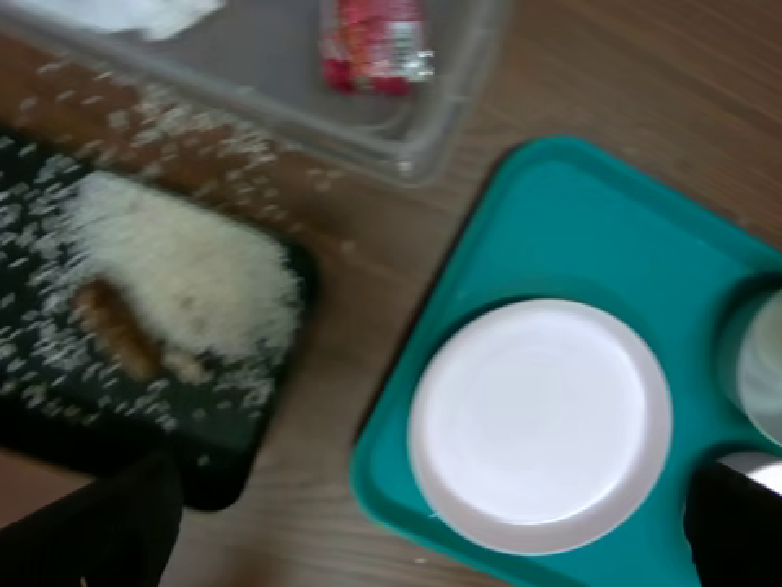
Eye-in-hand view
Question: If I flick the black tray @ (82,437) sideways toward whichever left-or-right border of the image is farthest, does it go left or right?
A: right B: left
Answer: A

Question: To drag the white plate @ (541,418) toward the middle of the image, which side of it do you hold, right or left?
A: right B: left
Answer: B

